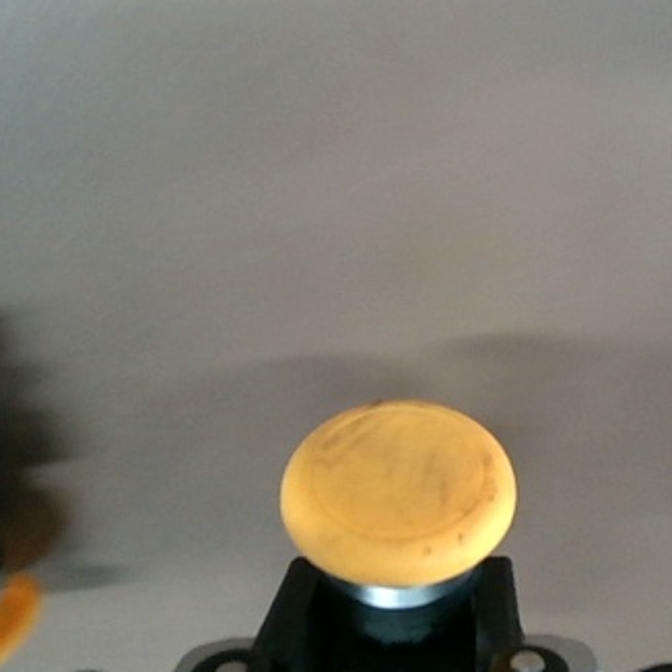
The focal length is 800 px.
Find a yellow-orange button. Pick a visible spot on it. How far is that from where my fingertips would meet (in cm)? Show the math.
Where the fingertips would meet: at (401, 603), depth ≈ 16.4 cm
Yellow-orange button: at (398, 510), depth ≈ 13.3 cm
Forward = object depth − fingertip depth = 13.3 − 16.4 = -3.1 cm
Right of the fingertips ≈ 0.2 cm
Down from the fingertips ≈ -2.8 cm
Total distance = √(forward² + right² + down²) = √((-3.1)² + 0.2² + (-2.8)²) = 4.2 cm
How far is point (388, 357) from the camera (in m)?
0.179
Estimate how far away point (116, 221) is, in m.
0.164
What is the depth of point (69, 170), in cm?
15.9
